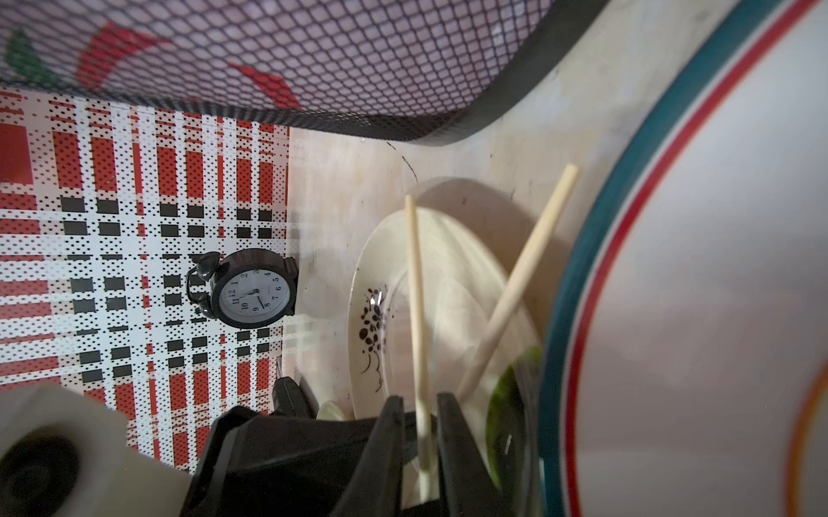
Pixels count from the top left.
L/R of the black clock at (250,291) w.r.t. gripper ... Left
camera-to-black clock at (250,291) distance ... 40.2 cm
